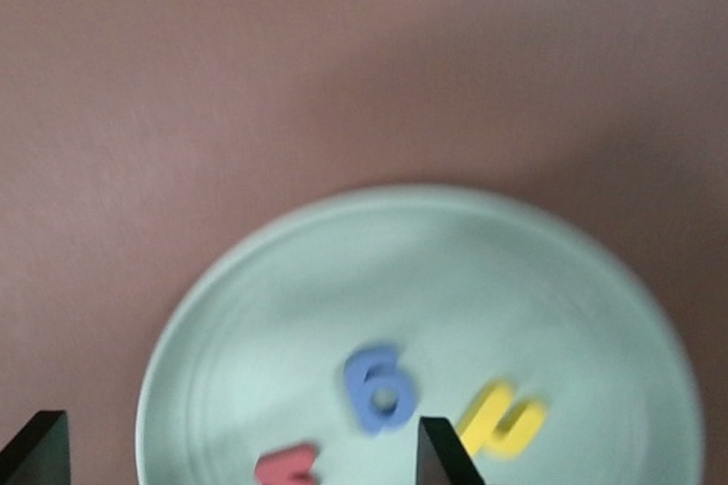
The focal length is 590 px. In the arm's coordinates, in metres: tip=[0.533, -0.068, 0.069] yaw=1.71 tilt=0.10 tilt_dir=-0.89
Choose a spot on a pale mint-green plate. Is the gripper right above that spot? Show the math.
Pale mint-green plate: at (522, 261)
Spot straight below the gripper: (271, 354)
Error right in the image ~ 0.093 m
Error up in the image ~ 0.039 m
Image right, in the arm's axes = (cos(yaw), sin(yaw)) = (cos(1.71), sin(1.71)) = (-0.139, 0.990)
Image up, in the arm's axes = (-sin(yaw), cos(yaw)) = (-0.990, -0.139)
Move = error right * image right + error up * image up = 0.093 * (-0.139, 0.990) + 0.039 * (-0.990, -0.139) = (-0.052, 0.087) m
New position = tip + move = (0.533, -0.068) + (-0.052, 0.087) = (0.481, 0.019) m
Distance to move = sqrt((-0.052)**2 + 0.087**2) = 0.101 m
Lined up (within 0.02 m)? 0.101 >= 0.02, so no
